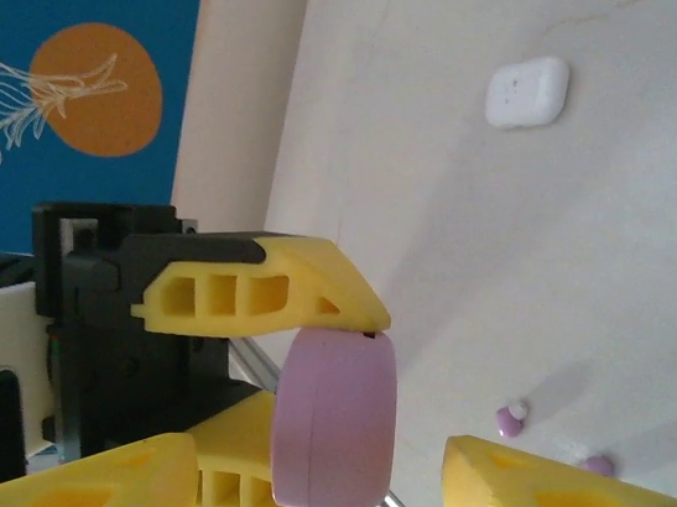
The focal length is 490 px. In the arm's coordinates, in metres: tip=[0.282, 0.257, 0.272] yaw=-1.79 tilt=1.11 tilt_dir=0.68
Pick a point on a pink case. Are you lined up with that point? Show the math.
Pink case: at (333, 429)
Spot straight below the gripper: (380, 447)
Error right in the image ≈ -0.007 m
Error up in the image ≈ 0.004 m
Image right, in the arm's axes = (cos(yaw), sin(yaw)) = (cos(-1.79), sin(-1.79)) = (-0.217, -0.976)
Image up, in the arm's axes = (-sin(yaw), cos(yaw)) = (0.976, -0.217)
Move = error right × image right + error up × image up = -0.007 × (-0.217, -0.976) + 0.004 × (0.976, -0.217) = (0.005, 0.006) m
Goal = tip + move = (0.282, 0.257) + (0.005, 0.006) = (0.287, 0.263) m
Length of the move = √(0.005² + 0.006²) = 0.008 m
Lined up (within 0.02 m)? 0.008 < 0.02, so yes
